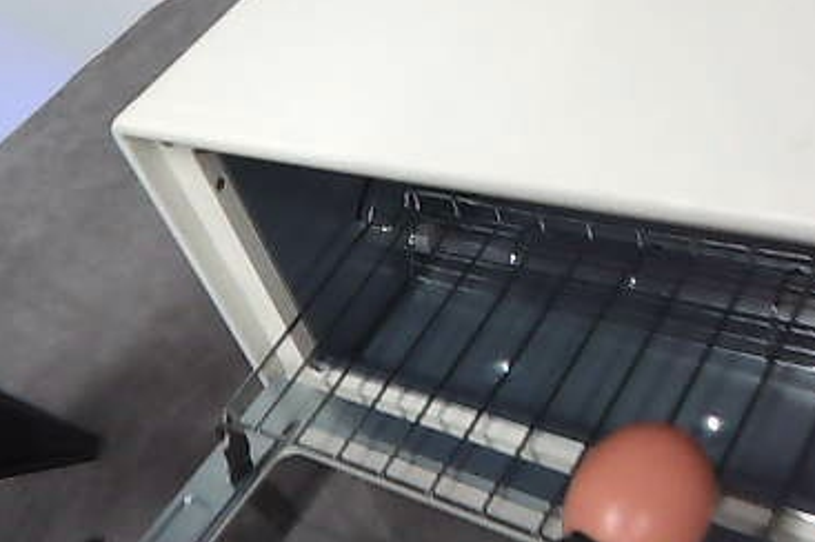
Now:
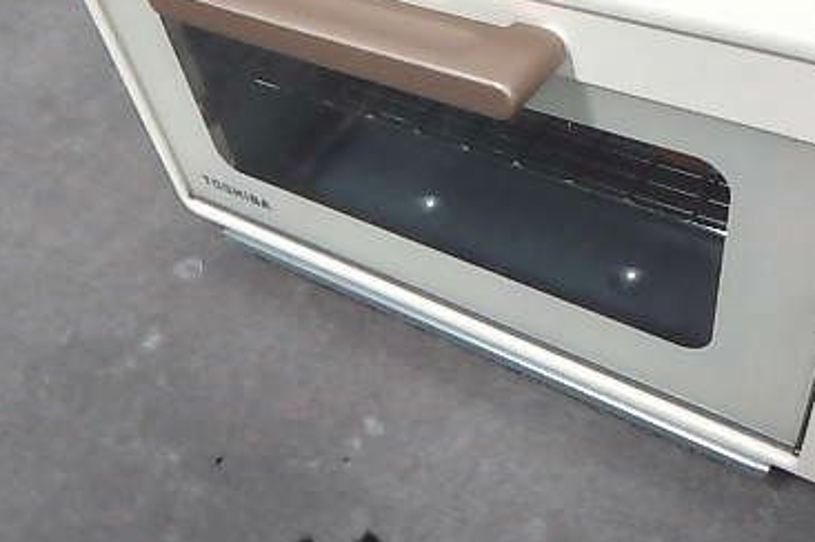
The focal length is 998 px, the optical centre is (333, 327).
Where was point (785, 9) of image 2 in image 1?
[812, 199]
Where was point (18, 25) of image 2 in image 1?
[114, 227]
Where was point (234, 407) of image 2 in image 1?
out of view
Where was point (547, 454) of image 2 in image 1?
out of view
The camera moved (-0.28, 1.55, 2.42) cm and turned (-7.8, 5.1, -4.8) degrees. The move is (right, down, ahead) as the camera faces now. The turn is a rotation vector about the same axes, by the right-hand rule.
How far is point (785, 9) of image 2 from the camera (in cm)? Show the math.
Same point in image 1: (812, 199)
Lens distortion: small
Corrected for the turn = (812, 199) rotated by (7.8, -5.1, 4.8) degrees = (731, 102)
Parallax in y = 102 − 9 = 93 px
Pixels from centre = 102 − 327 = -225 px
Depth = (focal length × move down − pixels from centre × move ahead) ÷ parallax = (998 × 1.55 − (-225) × 2.42) ÷ 93 = (1546.9 − (-544.5)) ÷ 93 = 2091.4 ÷ 93 = 22.5 cm
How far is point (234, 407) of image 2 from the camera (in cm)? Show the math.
Same point in image 1: out of view, so can't triangulate
Depth ≈ 44.8 cm
